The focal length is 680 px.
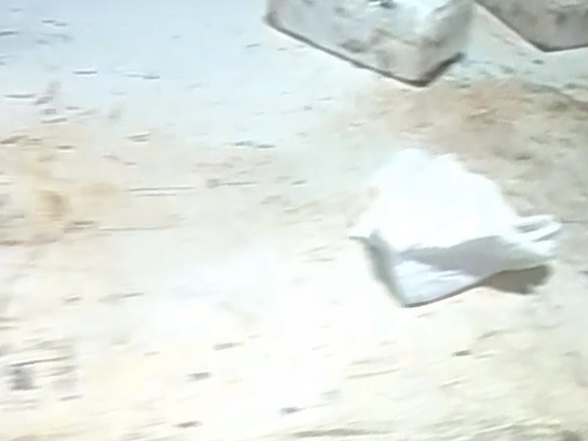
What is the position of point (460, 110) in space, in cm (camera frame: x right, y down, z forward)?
(19.8, -13.0, 79.7)

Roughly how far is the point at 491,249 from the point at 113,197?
1.124 ft

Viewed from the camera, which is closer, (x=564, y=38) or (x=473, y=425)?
(x=473, y=425)

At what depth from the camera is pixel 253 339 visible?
20.31 inches

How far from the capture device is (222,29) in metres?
0.94

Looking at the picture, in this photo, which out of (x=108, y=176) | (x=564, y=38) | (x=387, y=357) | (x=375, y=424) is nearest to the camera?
(x=375, y=424)

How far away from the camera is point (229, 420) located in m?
0.46

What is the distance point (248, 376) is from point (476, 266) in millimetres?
204

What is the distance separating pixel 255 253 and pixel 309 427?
177 mm

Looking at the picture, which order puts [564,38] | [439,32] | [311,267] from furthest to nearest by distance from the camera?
[564,38]
[439,32]
[311,267]

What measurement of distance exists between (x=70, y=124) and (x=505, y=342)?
19.28 inches

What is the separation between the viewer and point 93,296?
540 mm

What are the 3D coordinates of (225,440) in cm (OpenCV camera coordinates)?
(-4.4, 14.2, 44.6)

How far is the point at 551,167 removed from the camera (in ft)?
2.37

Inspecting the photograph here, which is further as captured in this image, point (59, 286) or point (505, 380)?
point (59, 286)

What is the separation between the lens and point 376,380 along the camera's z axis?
488mm

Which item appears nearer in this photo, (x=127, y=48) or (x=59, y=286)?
(x=59, y=286)

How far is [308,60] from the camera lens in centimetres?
87.0

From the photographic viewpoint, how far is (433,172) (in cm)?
65.8

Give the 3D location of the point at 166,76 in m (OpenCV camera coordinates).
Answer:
(-0.151, -0.171, 0.820)

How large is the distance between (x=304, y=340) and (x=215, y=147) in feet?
0.86

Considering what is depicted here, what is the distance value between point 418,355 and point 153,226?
0.854ft

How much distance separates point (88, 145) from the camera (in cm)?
70.5
